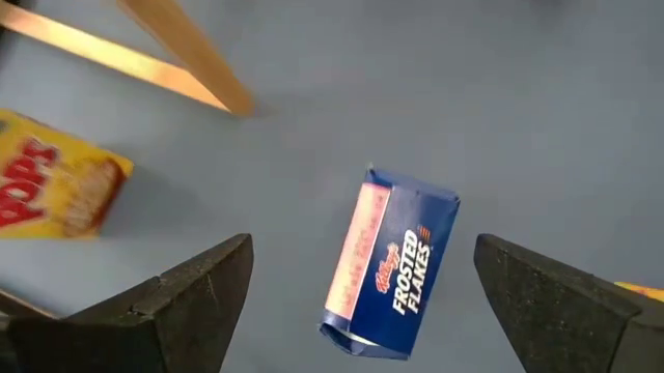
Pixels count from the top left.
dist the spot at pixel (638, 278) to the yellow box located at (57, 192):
42.5 centimetres
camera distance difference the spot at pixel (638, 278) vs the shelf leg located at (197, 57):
5.1 centimetres
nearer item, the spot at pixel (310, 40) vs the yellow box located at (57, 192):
the yellow box located at (57, 192)
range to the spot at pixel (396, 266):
13.9 centimetres
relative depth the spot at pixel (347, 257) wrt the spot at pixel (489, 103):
-13.1 centimetres
